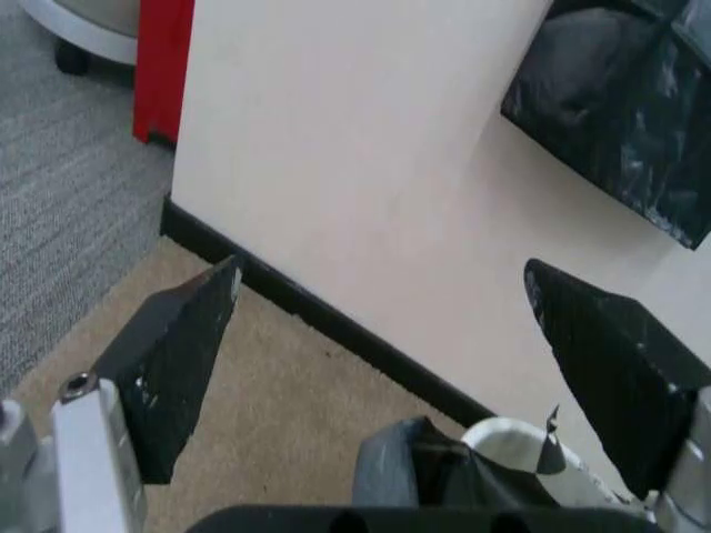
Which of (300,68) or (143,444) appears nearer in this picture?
(143,444)

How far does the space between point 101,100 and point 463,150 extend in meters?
0.728

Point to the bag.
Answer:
(439, 472)

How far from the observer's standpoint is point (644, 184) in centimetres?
40.3

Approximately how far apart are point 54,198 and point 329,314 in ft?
1.514

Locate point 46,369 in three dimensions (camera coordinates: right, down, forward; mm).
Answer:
(-372, 88, 429)

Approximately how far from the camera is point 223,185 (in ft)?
1.884

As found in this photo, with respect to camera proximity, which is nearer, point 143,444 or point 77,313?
point 143,444

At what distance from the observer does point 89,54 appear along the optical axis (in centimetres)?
75.6

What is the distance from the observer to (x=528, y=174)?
484mm

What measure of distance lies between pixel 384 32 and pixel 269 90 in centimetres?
16.7

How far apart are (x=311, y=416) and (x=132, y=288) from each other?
314 millimetres

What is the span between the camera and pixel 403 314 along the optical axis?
2.049ft

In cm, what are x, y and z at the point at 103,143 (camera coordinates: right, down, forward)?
(-47.2, -18.0, 67.1)

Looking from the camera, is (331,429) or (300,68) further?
(331,429)

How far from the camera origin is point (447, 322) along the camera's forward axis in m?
0.612

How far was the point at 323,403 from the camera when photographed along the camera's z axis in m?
0.592

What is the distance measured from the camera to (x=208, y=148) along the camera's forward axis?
550 mm
